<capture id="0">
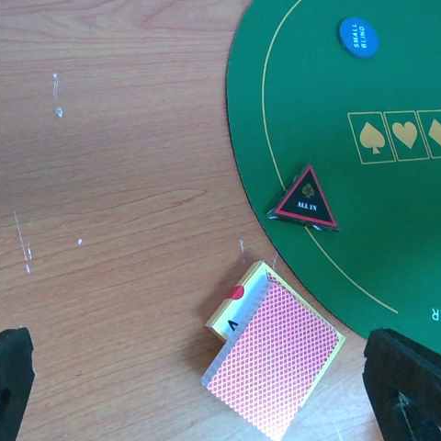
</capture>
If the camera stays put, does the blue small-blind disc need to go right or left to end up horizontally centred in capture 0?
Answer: left
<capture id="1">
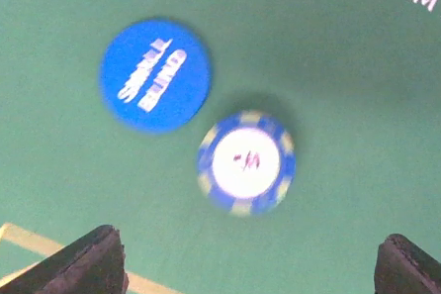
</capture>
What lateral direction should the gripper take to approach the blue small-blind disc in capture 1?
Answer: left
